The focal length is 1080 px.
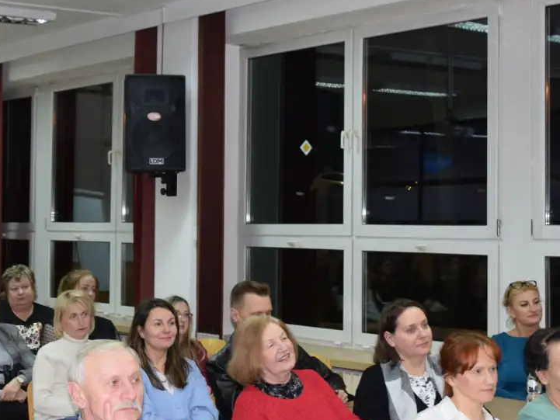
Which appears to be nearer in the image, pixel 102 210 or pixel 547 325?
pixel 547 325

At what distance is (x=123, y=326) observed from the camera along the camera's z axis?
8920mm

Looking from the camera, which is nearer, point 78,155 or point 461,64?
point 461,64

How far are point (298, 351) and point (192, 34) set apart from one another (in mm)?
3426

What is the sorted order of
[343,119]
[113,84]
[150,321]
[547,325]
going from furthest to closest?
1. [113,84]
2. [343,119]
3. [547,325]
4. [150,321]

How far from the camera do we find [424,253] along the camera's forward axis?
6.92 m

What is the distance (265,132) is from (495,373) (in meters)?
4.92

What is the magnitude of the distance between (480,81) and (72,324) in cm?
287

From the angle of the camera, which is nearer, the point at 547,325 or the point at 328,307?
the point at 547,325

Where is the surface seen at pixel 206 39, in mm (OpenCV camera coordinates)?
(-532, -1238, 7850)

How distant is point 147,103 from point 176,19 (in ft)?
2.52

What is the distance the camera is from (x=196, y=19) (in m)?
7.86

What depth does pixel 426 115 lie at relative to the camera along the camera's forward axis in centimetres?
696

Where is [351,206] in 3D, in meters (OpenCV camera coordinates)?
(0.48, -0.02, 7.36)

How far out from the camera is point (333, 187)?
7.55 metres

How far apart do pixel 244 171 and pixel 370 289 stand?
4.83ft

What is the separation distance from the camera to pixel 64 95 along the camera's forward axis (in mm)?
10234

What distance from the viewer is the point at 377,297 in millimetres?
7213

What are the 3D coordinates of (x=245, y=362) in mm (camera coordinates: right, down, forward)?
(-132, 575, 4087)

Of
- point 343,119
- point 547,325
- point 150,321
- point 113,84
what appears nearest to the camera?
point 150,321

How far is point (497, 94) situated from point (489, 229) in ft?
2.63

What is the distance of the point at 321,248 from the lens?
299 inches

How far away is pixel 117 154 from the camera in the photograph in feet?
31.4
